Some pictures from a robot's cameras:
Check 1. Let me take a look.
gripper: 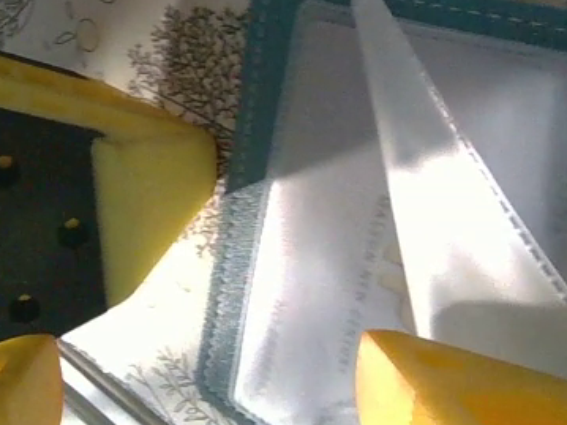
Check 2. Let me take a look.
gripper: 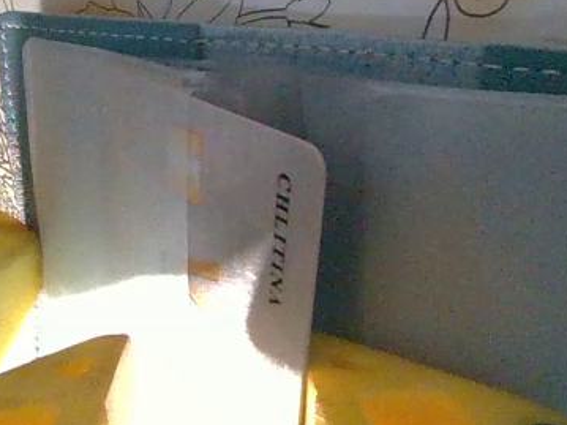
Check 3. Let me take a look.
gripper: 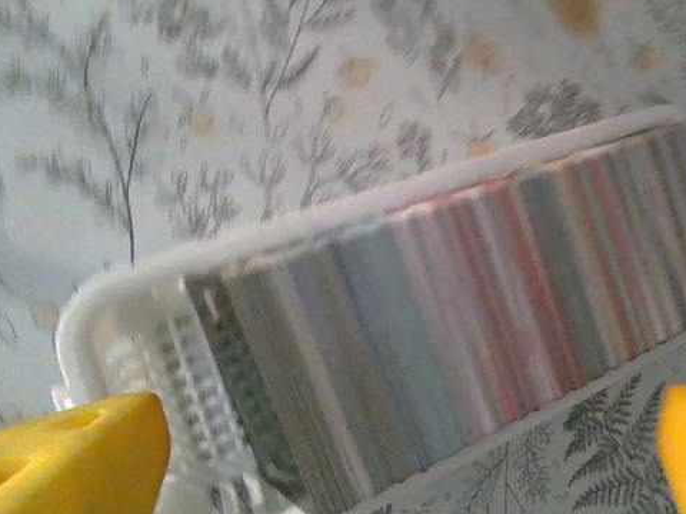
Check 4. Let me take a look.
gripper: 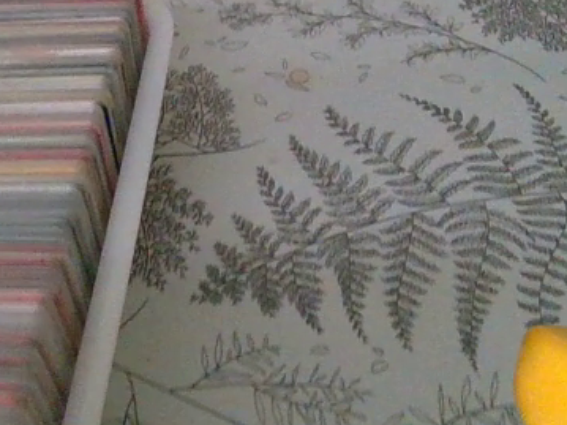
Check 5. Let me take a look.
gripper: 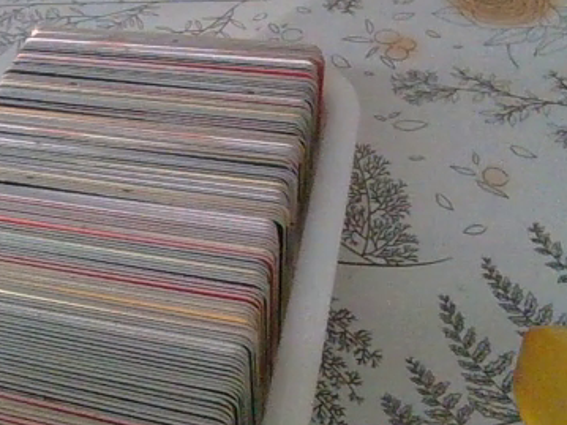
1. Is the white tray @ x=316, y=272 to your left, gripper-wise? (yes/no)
no
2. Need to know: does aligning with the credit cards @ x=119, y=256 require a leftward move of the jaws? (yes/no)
yes
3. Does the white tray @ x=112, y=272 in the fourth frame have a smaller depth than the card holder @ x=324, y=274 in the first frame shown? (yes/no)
no
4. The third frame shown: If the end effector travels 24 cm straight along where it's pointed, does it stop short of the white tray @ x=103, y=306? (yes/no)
no
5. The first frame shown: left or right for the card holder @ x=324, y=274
right
